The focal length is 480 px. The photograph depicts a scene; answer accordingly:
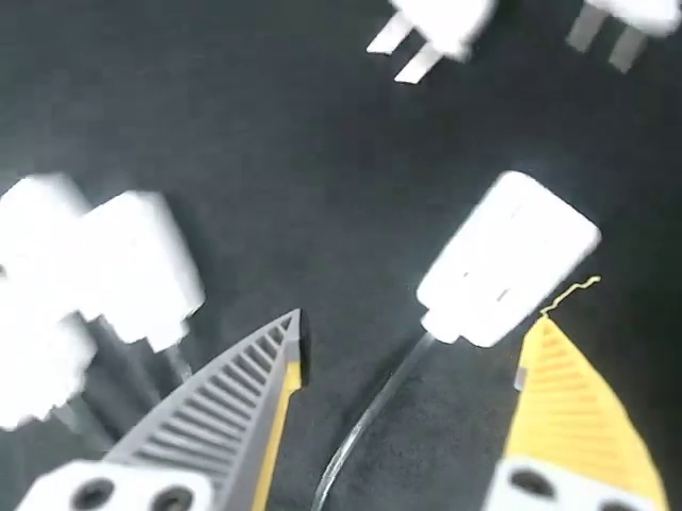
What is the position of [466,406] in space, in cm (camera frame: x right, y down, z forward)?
(4.9, 5.6, 17.4)

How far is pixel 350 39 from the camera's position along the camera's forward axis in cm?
16.5

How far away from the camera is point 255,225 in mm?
185

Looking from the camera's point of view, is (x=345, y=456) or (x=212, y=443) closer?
(x=212, y=443)

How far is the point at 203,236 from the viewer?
0.629 feet

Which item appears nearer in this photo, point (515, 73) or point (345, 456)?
point (515, 73)

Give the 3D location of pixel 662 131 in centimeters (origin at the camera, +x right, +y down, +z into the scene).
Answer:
(10.1, -3.6, 14.7)

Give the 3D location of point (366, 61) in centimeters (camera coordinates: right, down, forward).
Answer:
(1.2, -6.4, 16.5)

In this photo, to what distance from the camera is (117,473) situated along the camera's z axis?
0.07 m

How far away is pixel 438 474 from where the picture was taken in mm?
180

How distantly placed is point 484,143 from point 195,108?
0.348 feet

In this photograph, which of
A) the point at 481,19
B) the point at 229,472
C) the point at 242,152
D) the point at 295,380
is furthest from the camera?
the point at 242,152

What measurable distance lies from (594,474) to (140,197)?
166mm

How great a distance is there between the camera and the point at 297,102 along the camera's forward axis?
0.17 metres

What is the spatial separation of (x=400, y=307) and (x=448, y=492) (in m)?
0.07

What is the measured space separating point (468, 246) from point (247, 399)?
98 millimetres

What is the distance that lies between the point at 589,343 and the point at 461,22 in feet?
0.36

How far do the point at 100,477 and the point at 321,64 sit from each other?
14.2cm

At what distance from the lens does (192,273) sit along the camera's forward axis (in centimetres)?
19.3

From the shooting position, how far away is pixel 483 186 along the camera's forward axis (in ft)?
0.53

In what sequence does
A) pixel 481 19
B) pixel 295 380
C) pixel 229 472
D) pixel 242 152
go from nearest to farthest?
1. pixel 229 472
2. pixel 295 380
3. pixel 481 19
4. pixel 242 152

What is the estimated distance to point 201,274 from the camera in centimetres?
19.4

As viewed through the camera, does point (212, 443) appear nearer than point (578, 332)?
Yes
